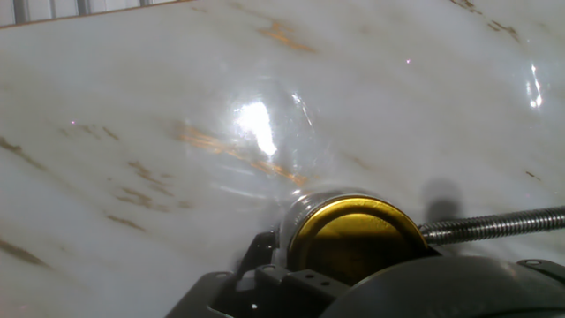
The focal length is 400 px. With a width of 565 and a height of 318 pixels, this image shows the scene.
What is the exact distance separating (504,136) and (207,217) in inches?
8.88

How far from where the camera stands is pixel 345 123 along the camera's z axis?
0.957 feet

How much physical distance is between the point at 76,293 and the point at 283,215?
0.503ft

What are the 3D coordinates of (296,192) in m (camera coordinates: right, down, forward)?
(0.006, 0.023, 0.288)

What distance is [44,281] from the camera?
0.909 ft

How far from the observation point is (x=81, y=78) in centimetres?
28.4

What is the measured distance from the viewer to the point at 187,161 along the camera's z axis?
0.28 meters

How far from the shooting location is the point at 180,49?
28.8 cm

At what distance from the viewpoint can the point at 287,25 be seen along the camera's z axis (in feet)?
0.96

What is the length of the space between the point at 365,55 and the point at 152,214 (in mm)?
192

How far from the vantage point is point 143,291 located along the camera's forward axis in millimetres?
280

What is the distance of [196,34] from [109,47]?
62mm

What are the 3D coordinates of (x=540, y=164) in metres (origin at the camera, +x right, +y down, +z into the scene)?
(0.188, 0.003, 0.298)

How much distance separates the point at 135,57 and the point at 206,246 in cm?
14.4

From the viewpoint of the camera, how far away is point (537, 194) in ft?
0.97

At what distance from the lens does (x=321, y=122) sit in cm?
29.1

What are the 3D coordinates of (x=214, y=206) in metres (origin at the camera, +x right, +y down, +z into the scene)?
(-0.052, 0.033, 0.285)

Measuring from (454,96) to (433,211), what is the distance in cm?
8.6
